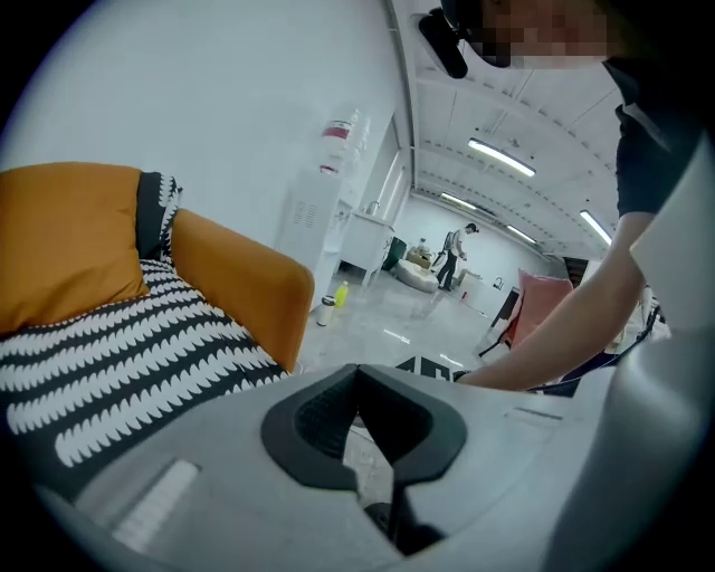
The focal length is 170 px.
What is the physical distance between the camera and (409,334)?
51.60 inches

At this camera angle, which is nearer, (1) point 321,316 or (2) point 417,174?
(1) point 321,316

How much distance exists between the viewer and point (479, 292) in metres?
3.289

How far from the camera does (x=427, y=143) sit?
2899 mm

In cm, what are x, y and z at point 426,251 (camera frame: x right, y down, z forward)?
(198.2, -90.5, 449.8)

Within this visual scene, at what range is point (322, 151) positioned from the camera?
2.645 ft

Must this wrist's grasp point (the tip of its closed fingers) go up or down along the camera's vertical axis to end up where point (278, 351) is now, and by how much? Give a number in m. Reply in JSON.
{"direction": "down", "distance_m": 0.076}

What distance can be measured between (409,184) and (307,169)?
202.02 inches

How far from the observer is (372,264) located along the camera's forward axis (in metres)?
2.012

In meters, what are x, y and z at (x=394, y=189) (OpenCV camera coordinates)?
(0.940, -2.300, 3.704)

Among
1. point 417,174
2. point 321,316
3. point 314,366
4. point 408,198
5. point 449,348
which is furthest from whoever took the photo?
point 408,198

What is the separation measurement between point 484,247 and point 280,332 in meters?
6.331

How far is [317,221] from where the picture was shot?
2.922 feet

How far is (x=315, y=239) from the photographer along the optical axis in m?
0.920

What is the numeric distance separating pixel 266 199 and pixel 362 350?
3.434 feet

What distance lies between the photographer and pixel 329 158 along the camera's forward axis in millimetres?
813

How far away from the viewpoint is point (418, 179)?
460.4cm

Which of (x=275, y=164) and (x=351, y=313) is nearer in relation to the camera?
(x=275, y=164)

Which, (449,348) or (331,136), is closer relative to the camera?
(331,136)

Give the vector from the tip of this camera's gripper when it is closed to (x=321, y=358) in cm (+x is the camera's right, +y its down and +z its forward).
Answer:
(-18.1, 31.5, 66.8)

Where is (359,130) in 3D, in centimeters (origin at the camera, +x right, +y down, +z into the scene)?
(1.7, -89.1, 76.7)

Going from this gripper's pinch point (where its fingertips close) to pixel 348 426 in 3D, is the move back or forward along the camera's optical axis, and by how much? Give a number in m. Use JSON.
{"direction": "back", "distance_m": 0.019}

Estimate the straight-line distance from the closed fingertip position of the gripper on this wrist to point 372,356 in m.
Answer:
0.897

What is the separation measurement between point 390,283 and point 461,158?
3240 millimetres

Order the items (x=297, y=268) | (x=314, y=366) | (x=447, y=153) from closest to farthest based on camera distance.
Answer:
(x=297, y=268) → (x=314, y=366) → (x=447, y=153)

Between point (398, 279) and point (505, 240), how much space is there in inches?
182.53

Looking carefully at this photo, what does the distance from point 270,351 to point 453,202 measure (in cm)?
631.7
